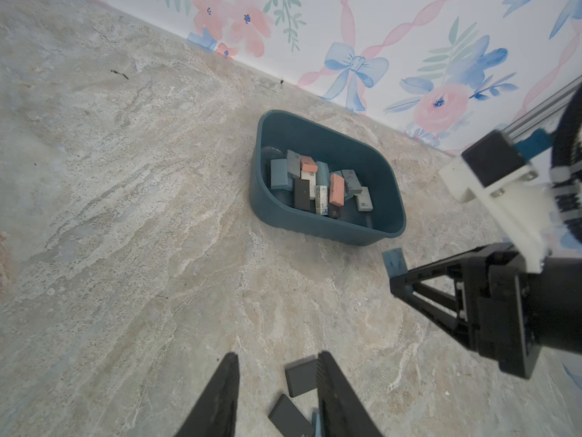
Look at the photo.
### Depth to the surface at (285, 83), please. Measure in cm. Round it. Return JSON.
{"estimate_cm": 55}

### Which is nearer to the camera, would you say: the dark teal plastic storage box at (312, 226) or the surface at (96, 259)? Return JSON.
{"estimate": "surface at (96, 259)"}

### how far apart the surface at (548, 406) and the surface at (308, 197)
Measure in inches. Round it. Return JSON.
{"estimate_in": 22}

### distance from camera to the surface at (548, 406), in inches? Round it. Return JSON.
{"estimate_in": 18}

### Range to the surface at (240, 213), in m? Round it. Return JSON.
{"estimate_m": 0.33}

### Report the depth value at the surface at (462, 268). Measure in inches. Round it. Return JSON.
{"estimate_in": 7}

